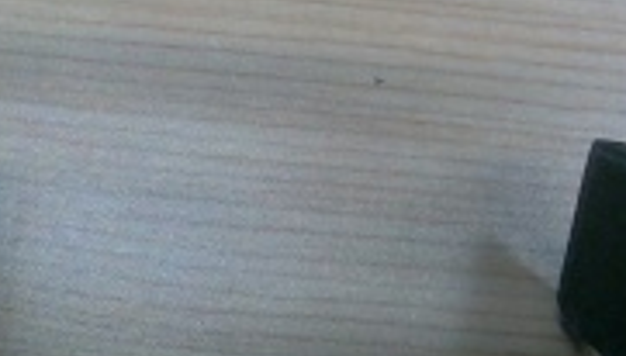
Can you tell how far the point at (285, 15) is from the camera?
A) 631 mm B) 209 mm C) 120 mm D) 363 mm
C

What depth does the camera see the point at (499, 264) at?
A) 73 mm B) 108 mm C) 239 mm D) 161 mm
B

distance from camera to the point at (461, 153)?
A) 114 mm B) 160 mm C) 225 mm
A

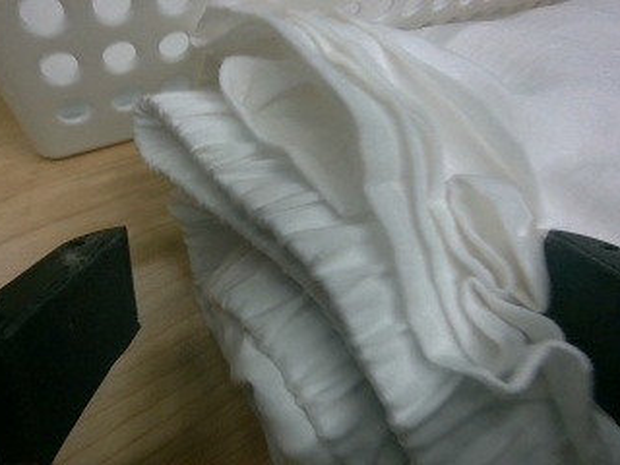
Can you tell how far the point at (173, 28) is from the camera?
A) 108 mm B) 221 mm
A

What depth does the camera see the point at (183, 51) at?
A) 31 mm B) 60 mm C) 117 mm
C

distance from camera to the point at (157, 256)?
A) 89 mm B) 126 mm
B

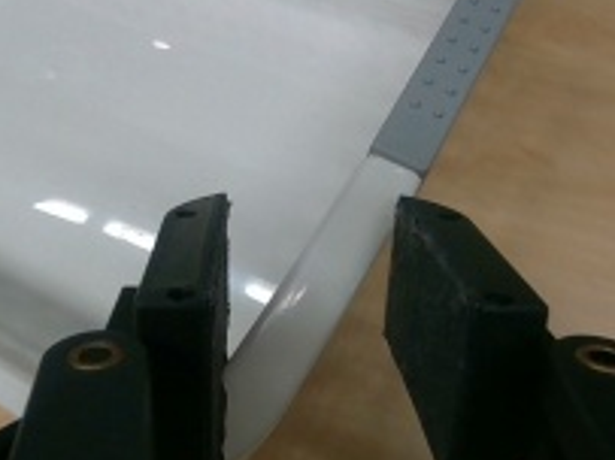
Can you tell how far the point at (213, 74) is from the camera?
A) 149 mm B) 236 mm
B

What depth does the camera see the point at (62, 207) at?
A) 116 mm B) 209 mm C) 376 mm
B

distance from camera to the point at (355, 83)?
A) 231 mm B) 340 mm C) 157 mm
A

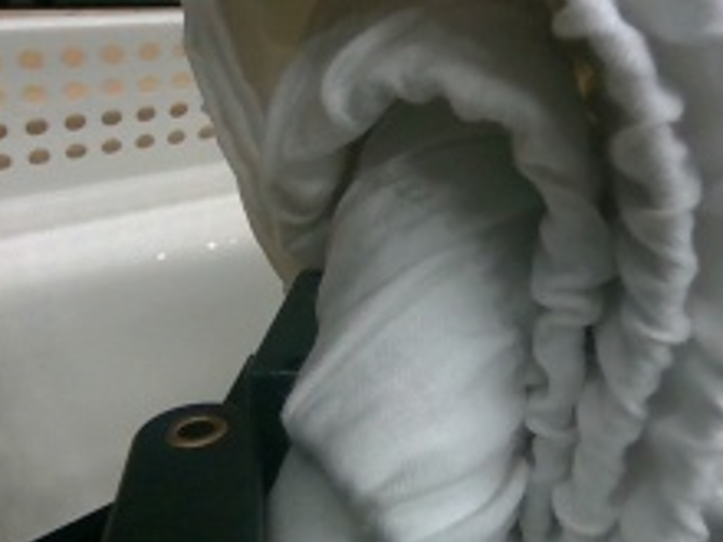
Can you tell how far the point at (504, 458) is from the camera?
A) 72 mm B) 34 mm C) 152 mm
A

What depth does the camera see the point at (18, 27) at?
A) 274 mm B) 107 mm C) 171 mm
A

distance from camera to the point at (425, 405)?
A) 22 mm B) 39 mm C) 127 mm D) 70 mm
D

